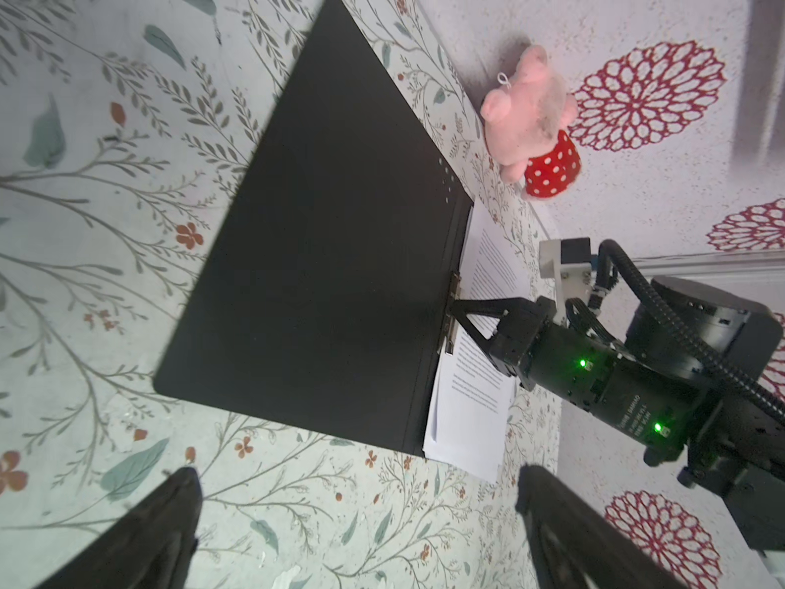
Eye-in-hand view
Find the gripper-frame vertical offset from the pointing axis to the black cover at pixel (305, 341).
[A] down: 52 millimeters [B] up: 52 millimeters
A

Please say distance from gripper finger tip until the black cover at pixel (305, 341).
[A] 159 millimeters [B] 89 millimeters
A

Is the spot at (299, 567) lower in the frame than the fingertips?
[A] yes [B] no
A

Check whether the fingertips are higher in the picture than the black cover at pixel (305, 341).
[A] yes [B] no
B

